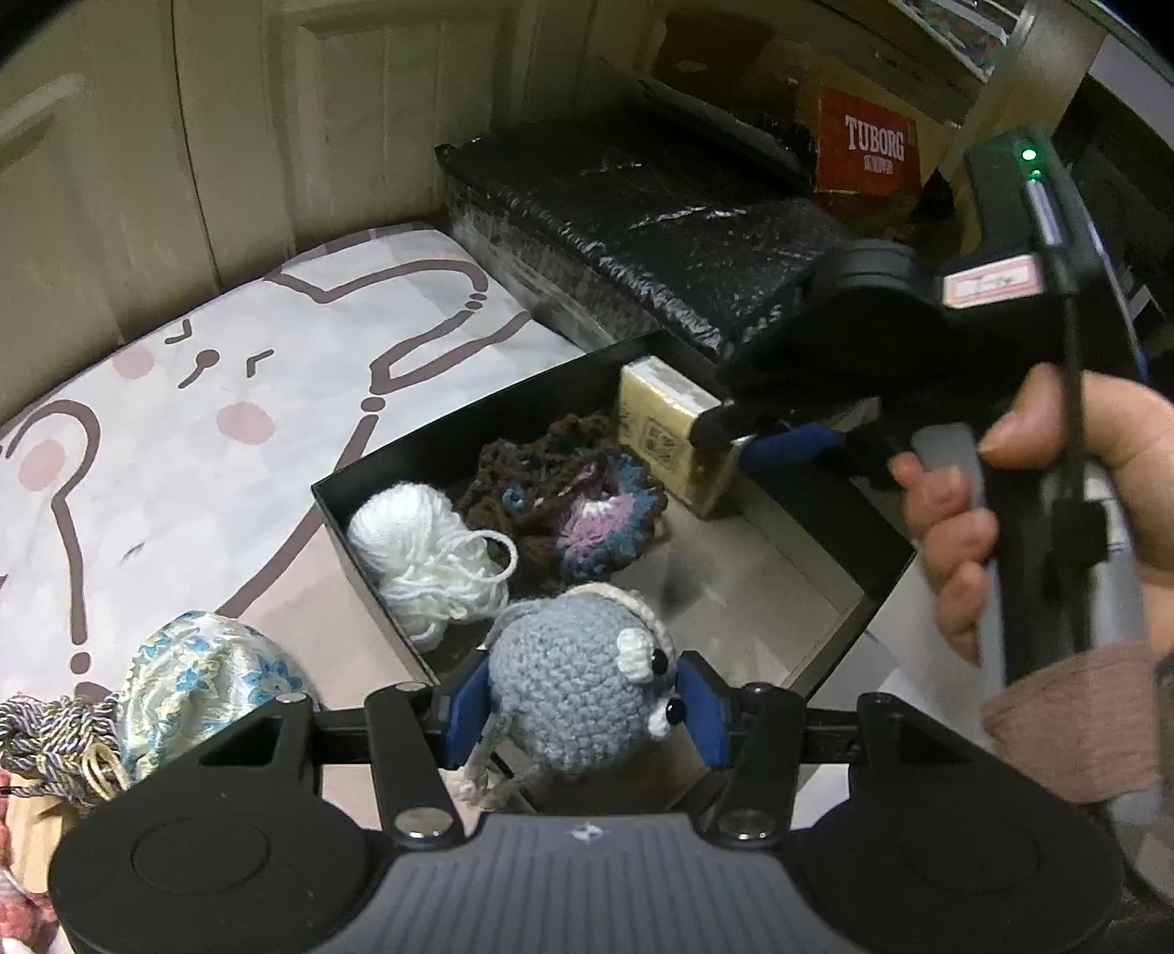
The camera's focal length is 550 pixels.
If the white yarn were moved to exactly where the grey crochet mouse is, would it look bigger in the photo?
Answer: yes
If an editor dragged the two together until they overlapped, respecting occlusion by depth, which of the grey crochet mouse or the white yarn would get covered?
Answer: the white yarn
